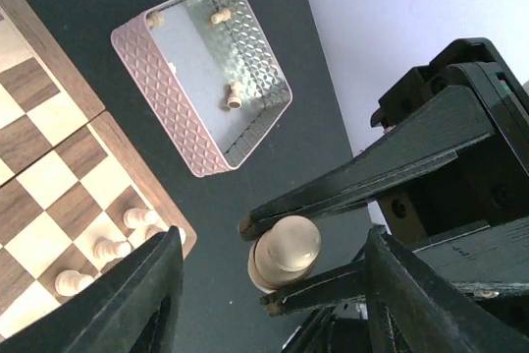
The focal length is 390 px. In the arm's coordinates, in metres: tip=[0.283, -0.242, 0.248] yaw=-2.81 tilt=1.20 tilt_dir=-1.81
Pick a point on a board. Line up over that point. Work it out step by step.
Board: pixel (38, 227)
Where the gripper would land: (275, 252)
Offset right in the picture ≈ 0.032 m, ignoring height (the point only appears left of the landing spot because of the viewpoint)
Offset up in the picture ≈ 0.032 m
Picture right, in the arm's axes = (cos(yaw), sin(yaw)) = (cos(-2.81), sin(-2.81)) = (-0.946, -0.326)
Picture up, in the arm's axes = (-sin(yaw), cos(yaw)) = (0.326, -0.946)
Move = offset right × picture right + offset up × picture up = 0.032 × (-0.946, -0.326) + 0.032 × (0.326, -0.946) = (-0.020, -0.041) m
New position = tip + move = (0.283, -0.242) + (-0.020, -0.041) = (0.263, -0.283) m
Length of the move = √((-0.020)² + (-0.041)²) = 0.046 m
Lined up to begin with (within 0.02 m)? 0.046 ≥ 0.02, so no
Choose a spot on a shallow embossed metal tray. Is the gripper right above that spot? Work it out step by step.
Shallow embossed metal tray: pixel (185, 60)
Where the gripper would land: (275, 252)
Offset right in the picture ≈ 0.142 m, ignoring height (the point only appears left of the landing spot because of the viewpoint)
Offset up in the picture ≈ 0.231 m
Picture right, in the arm's axes = (cos(yaw), sin(yaw)) = (cos(-2.81), sin(-2.81)) = (-0.946, -0.326)
Picture up, in the arm's axes = (-sin(yaw), cos(yaw)) = (0.326, -0.946)
Move = offset right × picture right + offset up × picture up = 0.142 × (-0.946, -0.326) + 0.231 × (0.326, -0.946) = (-0.059, -0.265) m
New position = tip + move = (0.283, -0.242) + (-0.059, -0.265) = (0.224, -0.507) m
Length of the move = √((-0.059)² + (-0.265)²) = 0.271 m
Lined up (within 0.02 m)? 0.271 ≥ 0.02, so no
